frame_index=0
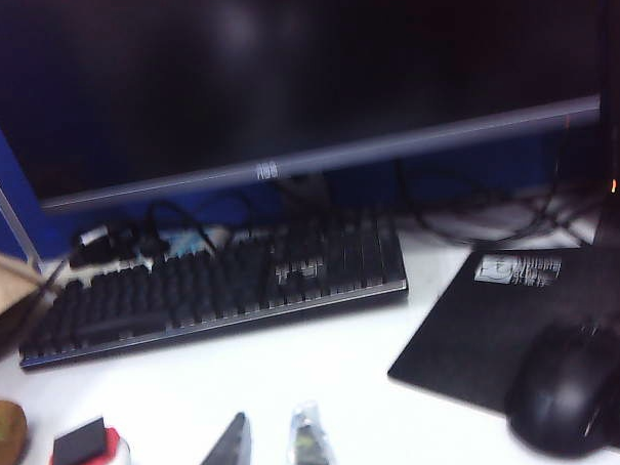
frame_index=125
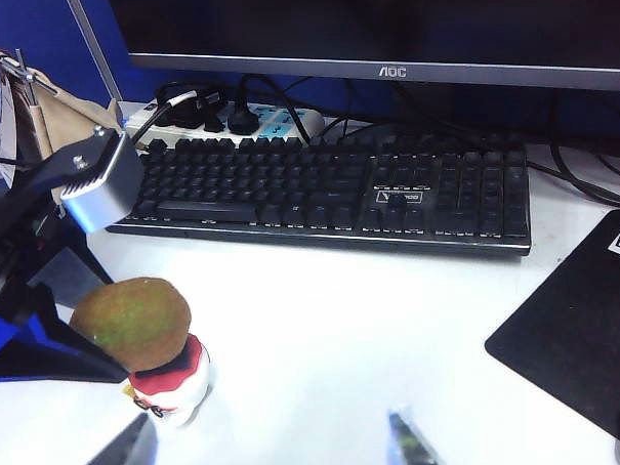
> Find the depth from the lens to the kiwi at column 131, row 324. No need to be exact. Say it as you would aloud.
Two hundred seventy-three millimetres.
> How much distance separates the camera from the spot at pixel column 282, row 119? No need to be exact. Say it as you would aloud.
Five hundred ninety-eight millimetres.
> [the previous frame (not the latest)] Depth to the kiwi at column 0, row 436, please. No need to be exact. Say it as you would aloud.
Three hundred eighty-two millimetres.
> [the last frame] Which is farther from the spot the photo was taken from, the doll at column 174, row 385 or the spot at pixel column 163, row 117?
The spot at pixel column 163, row 117.
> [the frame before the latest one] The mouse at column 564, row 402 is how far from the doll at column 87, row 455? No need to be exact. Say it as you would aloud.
Three hundred seven millimetres.
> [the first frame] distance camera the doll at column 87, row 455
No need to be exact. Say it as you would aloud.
Three hundred twelve millimetres.
